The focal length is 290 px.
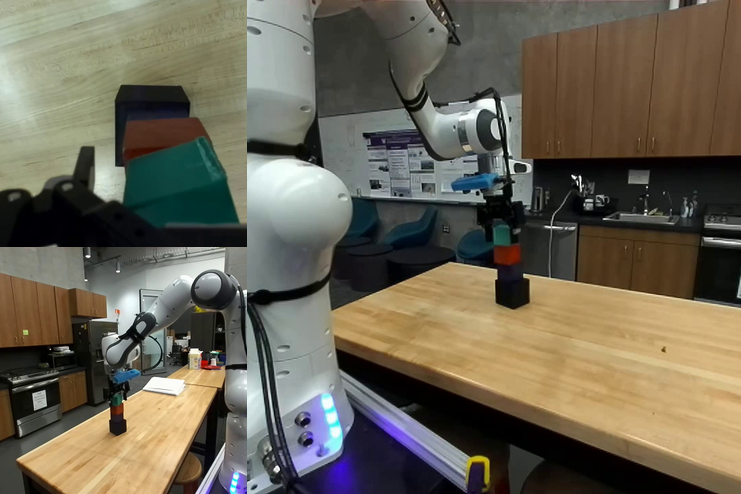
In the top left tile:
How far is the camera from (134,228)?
84 mm

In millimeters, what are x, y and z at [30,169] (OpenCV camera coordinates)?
(-120, 60, 372)

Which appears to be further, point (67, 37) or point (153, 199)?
point (67, 37)

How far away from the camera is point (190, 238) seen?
8.8 centimetres

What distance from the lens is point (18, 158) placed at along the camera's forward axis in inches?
14.52

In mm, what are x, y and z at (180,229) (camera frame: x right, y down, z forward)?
(18, 34, 93)

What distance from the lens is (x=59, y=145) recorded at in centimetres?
35.7

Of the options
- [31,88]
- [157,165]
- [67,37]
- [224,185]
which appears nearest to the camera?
[224,185]

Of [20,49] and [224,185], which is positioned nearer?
[224,185]

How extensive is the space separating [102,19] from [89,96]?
8.4 cm

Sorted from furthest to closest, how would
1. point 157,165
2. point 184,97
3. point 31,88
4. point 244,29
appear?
point 31,88 > point 244,29 > point 184,97 > point 157,165

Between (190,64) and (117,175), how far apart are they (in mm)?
159

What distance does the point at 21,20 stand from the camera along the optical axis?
312mm

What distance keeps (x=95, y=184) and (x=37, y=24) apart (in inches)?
7.88

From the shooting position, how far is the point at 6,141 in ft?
1.189

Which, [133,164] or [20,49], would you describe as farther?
[20,49]

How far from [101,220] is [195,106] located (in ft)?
0.842

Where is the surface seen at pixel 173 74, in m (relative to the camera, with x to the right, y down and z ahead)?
(0.054, -0.053, 0.314)

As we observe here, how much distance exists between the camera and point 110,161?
0.356 m

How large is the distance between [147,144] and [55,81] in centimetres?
19.9

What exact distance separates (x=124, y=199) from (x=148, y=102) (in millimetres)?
132

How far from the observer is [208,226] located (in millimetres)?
96

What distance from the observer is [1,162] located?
14.69 inches
